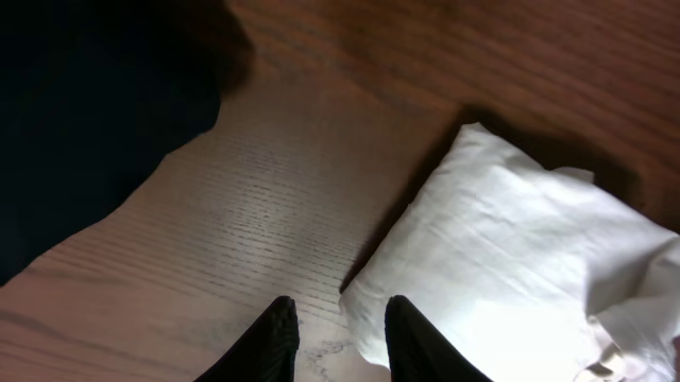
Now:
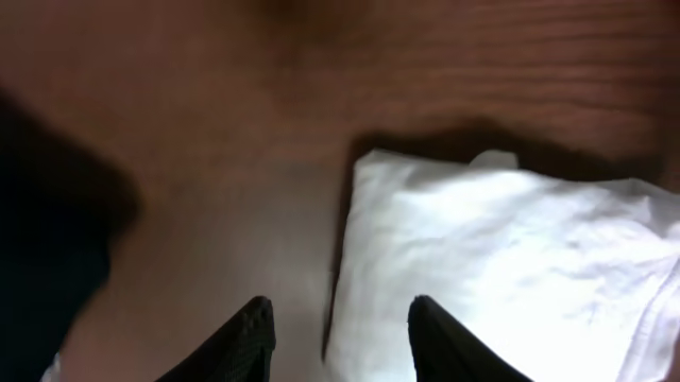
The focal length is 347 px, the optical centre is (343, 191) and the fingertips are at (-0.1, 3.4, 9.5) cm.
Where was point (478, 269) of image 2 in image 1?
[536, 261]
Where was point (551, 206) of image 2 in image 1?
[622, 235]
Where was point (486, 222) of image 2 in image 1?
[559, 224]
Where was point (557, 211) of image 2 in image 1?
[624, 241]
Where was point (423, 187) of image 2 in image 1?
[519, 172]
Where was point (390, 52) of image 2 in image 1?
[532, 41]
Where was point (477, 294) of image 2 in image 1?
[526, 283]
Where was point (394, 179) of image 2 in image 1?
[497, 154]
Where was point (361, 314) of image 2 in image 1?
[412, 260]
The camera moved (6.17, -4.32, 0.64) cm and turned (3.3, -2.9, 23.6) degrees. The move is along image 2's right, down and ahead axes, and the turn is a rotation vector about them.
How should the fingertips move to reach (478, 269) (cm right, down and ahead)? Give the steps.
Same point in image 1: (536, 261)
Lens distortion: small
Corrected for the turn = (536, 261) rotated by (-3.3, 2.9, -23.6) degrees = (577, 194)
Parallax in x = 577 − 478 = 99 px
Pixels from centre = 577 − 343 = 234 px
Depth = (focal length × move right − pixels from centre × move ahead) / parallax = (347 × 6.17 − 234 × 0.64) / 99 = (2140.99 − 149.76) / 99 = 1991.23 / 99 = 20.1 cm
Right of the camera = (x − centre x) × depth / focal length = (478 − 343) × 20.1 / 347 = 7.8 cm
Down from the camera = (y − centre y) × depth / focal length = (269 − 191) × 20.1 / 347 = 4.5 cm
Offset = (right, down, depth) − fingertips = (7.8, 4.5, 20.1) − (-0.1, 3.4, 9.5) = (7.9, 1.1, 10.6) cm
Between the fingers? no
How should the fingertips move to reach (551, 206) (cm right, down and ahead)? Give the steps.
Same point in image 1: (622, 235)
Lens distortion: small
Corrected for the turn = (622, 235) rotated by (-3.3, 2.9, -23.6) degrees = (650, 133)
Parallax in x = 650 − 551 = 99 px
Pixels from centre = 650 − 343 = 307 px
Depth = (focal length × move right − pixels from centre × move ahead) / parallax = (347 × 6.17 − 307 × 0.64) / 99 = (2140.99 − 196.48) / 99 = 1944.51 / 99 = 19.6 cm
Right of the camera ≈ 11.9 cm
Down from the camera ≈ 0.9 cm
Offset = (right, down, depth) − fingertips = (11.9, 0.9, 19.6) − (-0.1, 3.4, 9.5) = (12.0, -2.5, 10.1) cm
Between the fingers? no
